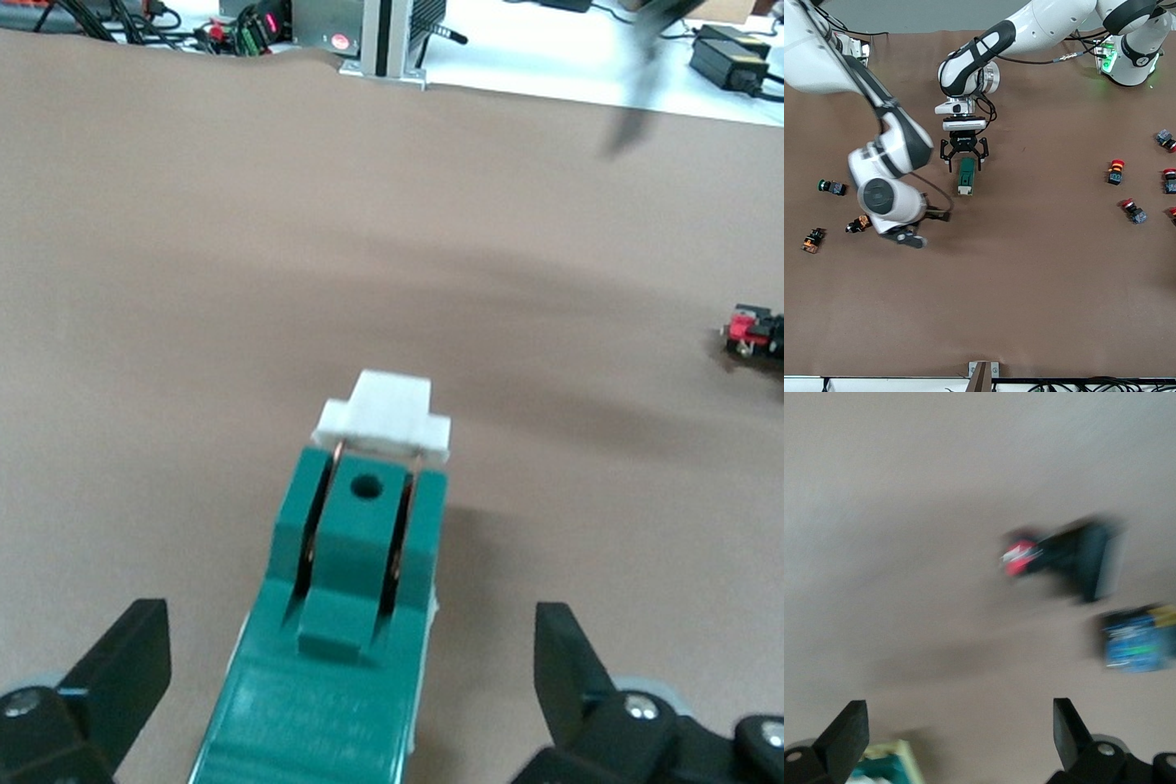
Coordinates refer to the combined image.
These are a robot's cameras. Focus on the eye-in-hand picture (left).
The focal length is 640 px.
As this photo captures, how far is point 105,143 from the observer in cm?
43.0

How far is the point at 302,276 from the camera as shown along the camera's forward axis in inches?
12.76

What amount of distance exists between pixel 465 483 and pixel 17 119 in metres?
0.431

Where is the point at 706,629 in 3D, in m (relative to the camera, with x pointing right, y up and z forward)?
(0.097, -0.073, 0.192)

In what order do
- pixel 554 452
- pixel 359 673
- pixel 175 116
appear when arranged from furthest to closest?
pixel 175 116 → pixel 554 452 → pixel 359 673

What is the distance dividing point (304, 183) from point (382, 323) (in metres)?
0.156

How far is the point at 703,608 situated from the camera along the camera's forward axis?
198 mm

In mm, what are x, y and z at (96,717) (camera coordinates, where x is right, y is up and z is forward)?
(-54, -60, 115)

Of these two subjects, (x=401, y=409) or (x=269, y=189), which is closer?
(x=401, y=409)

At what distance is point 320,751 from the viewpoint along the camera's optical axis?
128mm

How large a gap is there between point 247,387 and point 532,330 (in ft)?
0.453

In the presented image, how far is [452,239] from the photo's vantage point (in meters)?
0.368

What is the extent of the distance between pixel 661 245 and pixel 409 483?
292mm

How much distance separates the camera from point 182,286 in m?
0.308

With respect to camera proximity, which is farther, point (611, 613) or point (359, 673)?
point (611, 613)

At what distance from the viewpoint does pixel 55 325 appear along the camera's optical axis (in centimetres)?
27.7

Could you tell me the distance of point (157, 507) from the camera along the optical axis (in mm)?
209
